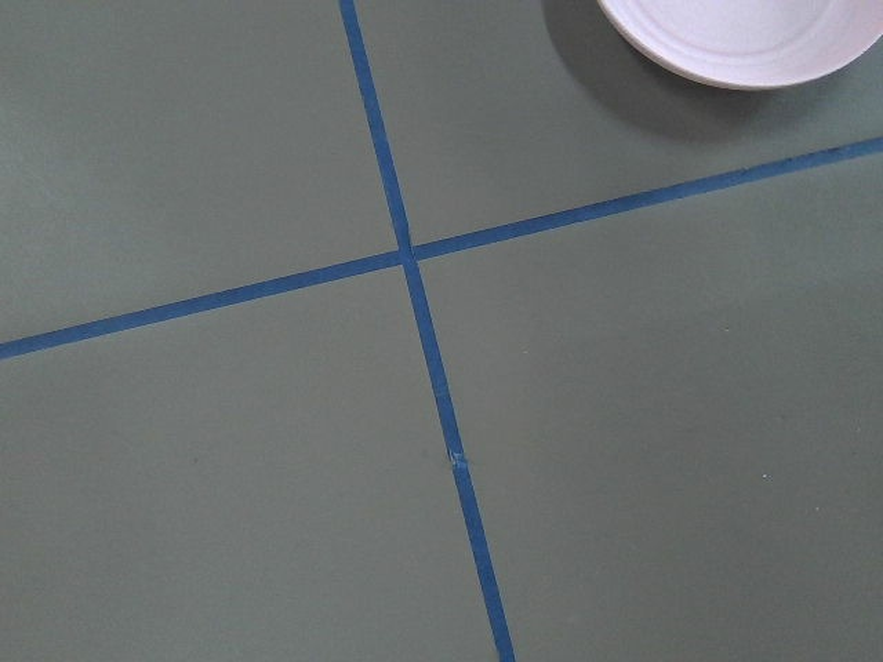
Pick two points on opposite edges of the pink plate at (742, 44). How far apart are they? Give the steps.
True size ≈ 15.8 cm
Edge pixels: (633, 44), (871, 44)
Apparent size = 871 − 633 = 238 px
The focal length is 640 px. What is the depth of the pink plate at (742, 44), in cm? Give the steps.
Distance = focal length × true size ÷ apparent size = 640 × 15.8 ÷ 238 = 42.5 cm
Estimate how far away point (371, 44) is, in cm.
43.9
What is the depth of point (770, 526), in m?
0.41
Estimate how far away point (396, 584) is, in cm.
40.0
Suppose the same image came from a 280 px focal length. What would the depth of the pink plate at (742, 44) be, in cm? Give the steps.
Distance = focal length × true size ÷ apparent size = 280 × 15.8 ÷ 238 = 18.6 cm
